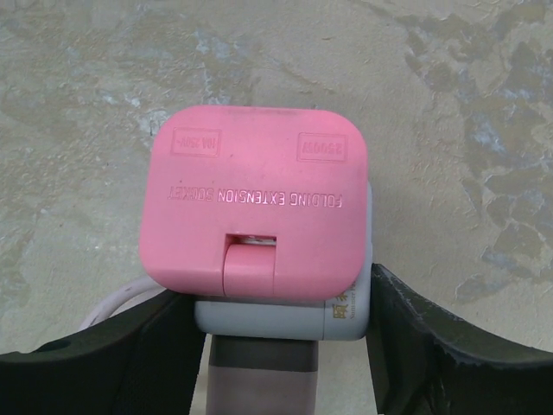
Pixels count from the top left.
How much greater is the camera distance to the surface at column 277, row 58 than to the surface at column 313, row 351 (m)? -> 0.079 meters
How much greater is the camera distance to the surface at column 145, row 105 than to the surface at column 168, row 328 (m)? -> 0.100 meters
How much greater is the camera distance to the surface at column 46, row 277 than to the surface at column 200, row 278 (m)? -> 0.086 meters
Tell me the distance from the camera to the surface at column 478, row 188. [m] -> 0.203 meters
